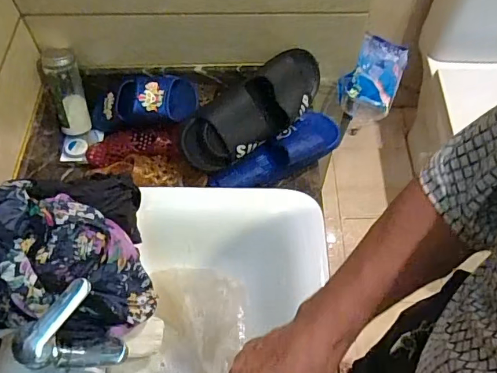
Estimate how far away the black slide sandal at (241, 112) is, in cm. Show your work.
Opposite edges: (182, 155), (319, 69)
True size ~ 28.9 cm
Size in pixels = sqrt((319 - 182)**2 + (155 - 69)**2) = 162 px
Focal length ~ 450 px
Distance from the camera = focal length * true size / size in pixels = 450 * 28.9 / 162 = 80.3 cm
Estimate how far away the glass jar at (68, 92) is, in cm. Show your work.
Opposite edges: (54, 48), (75, 137)
True size ~ 17.6 cm
Size in pixels = sqrt((75 - 54)**2 + (137 - 48)**2) = 91 px
Distance from the camera = focal length * true size / size in pixels = 450 * 17.6 / 91 = 87.0 cm
